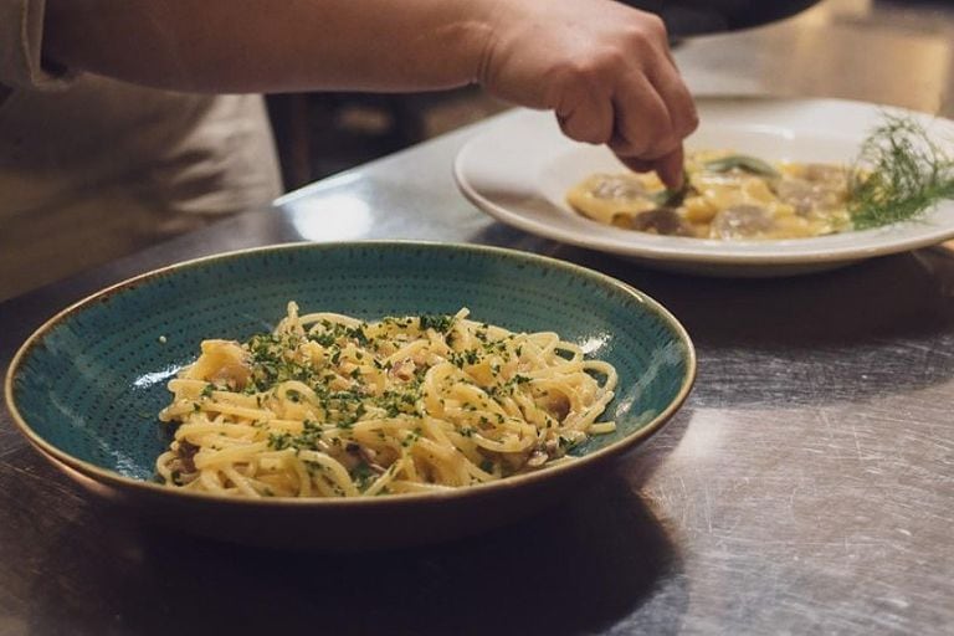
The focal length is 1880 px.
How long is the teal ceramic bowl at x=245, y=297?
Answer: Estimated 25.7 cm.
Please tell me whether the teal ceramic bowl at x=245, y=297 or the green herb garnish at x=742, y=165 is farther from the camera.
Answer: The green herb garnish is the farther one.
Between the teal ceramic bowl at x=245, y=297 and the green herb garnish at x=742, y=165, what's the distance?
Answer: It's about 31.9 cm.
